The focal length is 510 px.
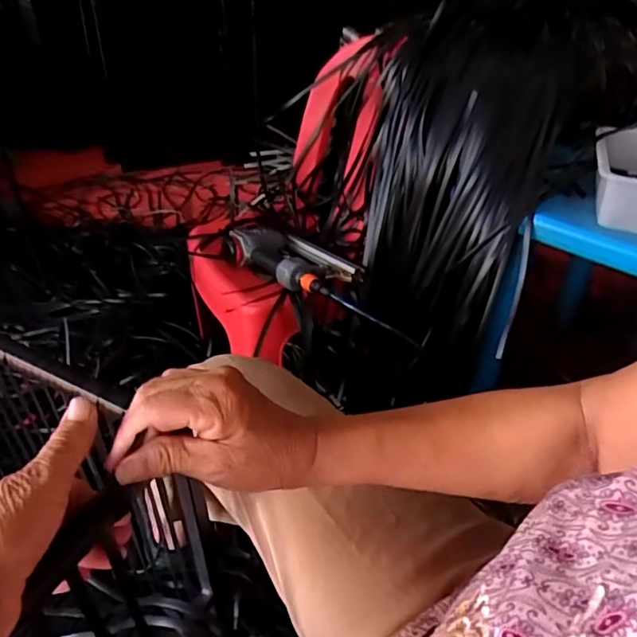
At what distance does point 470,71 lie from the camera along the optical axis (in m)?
0.724

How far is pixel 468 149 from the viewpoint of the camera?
0.753 metres

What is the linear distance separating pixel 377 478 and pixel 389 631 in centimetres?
12.7

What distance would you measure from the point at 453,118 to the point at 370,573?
612 mm

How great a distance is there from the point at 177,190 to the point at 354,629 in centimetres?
193.0

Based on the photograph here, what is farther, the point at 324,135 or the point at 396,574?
the point at 324,135

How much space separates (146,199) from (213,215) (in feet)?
1.170

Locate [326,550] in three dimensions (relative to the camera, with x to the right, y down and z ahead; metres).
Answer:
(0.007, 0.184, 0.406)

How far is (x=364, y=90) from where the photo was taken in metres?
0.896

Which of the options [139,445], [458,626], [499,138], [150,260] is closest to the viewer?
[458,626]

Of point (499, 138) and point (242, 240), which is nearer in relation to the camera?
point (499, 138)

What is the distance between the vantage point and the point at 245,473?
309 millimetres

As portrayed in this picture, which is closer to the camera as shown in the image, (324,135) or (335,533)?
(335,533)

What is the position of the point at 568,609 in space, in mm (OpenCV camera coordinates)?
(92, 107, 188)

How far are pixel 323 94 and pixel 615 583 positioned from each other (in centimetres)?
93.2

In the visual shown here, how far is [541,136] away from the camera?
838 mm

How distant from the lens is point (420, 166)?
0.780 meters

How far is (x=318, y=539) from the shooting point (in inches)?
16.17

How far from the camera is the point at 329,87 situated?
941 mm

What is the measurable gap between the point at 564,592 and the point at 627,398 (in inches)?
6.53

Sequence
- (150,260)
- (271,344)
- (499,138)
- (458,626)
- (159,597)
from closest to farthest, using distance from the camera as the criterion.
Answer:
1. (458,626)
2. (159,597)
3. (499,138)
4. (271,344)
5. (150,260)

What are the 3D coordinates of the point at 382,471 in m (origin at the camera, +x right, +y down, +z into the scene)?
(0.043, 0.102, 0.341)

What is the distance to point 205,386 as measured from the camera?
308 millimetres
